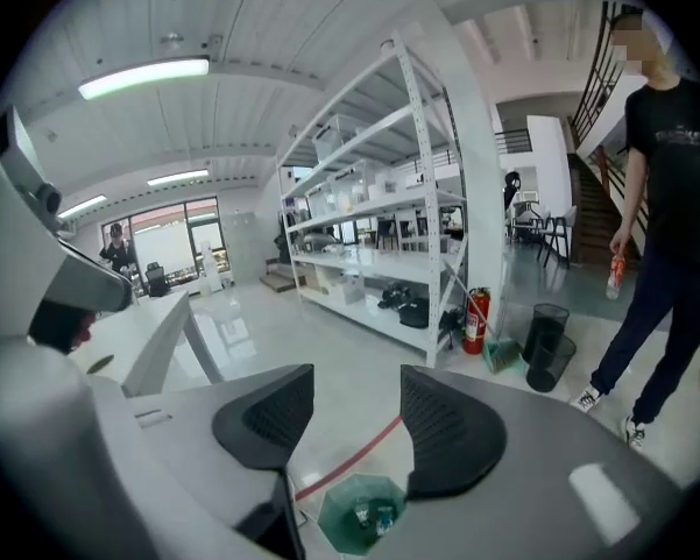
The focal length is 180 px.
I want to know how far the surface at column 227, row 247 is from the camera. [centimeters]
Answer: 395.6 cm.
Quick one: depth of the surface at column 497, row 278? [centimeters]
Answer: Estimated at 88.3 cm.
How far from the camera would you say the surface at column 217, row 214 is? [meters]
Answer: The depth is 3.996 m.
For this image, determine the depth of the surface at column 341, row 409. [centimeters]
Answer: Looks like 82.0 cm.
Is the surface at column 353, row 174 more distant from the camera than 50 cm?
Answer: yes
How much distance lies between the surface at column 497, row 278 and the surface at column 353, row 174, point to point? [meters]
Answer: That's roughly 1.157 m.
